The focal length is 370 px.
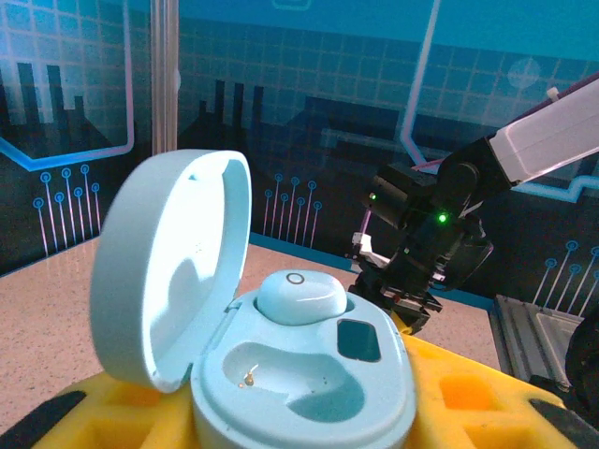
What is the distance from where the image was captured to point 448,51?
1.910 feet

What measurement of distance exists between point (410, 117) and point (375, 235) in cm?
22.8

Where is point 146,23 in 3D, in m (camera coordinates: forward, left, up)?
(0.695, 0.295, 0.386)

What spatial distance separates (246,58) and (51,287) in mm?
516

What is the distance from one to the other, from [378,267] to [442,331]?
17.8 centimetres

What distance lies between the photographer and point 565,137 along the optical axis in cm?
31.3

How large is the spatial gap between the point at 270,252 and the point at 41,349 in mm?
395

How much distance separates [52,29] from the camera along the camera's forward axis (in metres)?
0.541

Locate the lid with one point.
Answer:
(168,262)

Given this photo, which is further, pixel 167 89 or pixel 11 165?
pixel 167 89

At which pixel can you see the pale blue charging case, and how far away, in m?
[309, 374], 0.076 m

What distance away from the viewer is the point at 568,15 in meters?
0.519

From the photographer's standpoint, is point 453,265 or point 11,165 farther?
point 11,165

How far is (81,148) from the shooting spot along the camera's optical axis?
0.635 metres

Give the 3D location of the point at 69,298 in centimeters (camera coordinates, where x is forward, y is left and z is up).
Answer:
(50.3, 32.0, -10.5)

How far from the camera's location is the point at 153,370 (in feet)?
0.207

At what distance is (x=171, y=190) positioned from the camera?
6.6 cm

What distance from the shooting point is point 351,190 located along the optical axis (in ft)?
2.315

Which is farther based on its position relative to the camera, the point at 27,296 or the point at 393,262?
the point at 27,296
